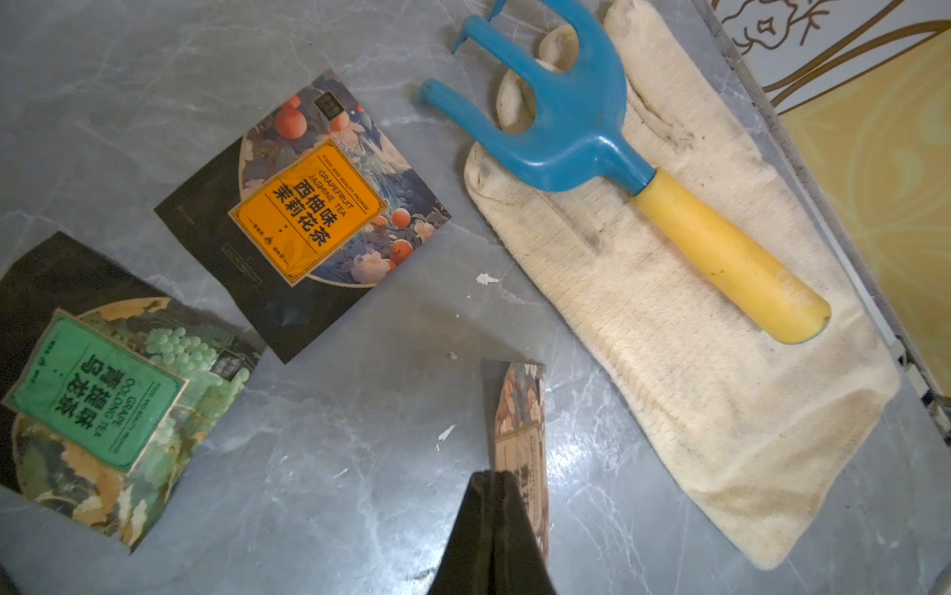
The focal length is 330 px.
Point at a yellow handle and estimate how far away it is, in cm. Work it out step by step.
Location: (770, 294)
Opposite edges: (645, 188), (817, 334)
Span in pixels = √((817 − 645)² + (334 − 188)²) = 226 px
True span ≈ 10.0 cm
Depth = focal length × true span ÷ span in pixels = 330 × 10.0 ÷ 226 = 14.6 cm
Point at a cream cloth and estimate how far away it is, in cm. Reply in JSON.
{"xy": [758, 414], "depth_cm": 17.5}
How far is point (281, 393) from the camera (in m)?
0.139
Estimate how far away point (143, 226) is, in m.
0.135
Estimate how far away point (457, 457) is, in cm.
15.0
